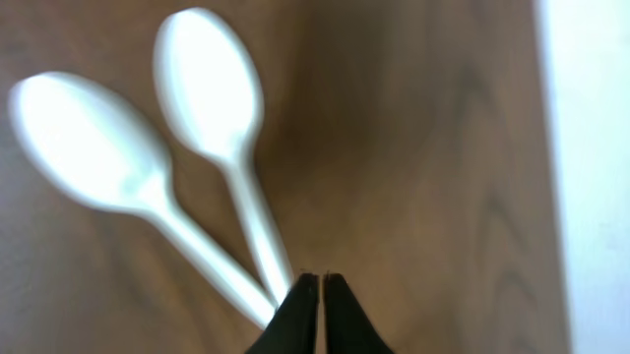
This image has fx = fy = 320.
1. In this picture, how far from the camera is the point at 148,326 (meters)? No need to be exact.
0.16 meters.
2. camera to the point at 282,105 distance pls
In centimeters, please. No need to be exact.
17 centimeters.
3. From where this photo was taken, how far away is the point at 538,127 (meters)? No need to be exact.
0.29 meters.
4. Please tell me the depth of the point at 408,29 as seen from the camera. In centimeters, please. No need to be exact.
20 centimeters.
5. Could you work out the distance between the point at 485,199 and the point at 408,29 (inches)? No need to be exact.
6 inches.
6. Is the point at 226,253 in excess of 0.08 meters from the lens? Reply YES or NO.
YES.
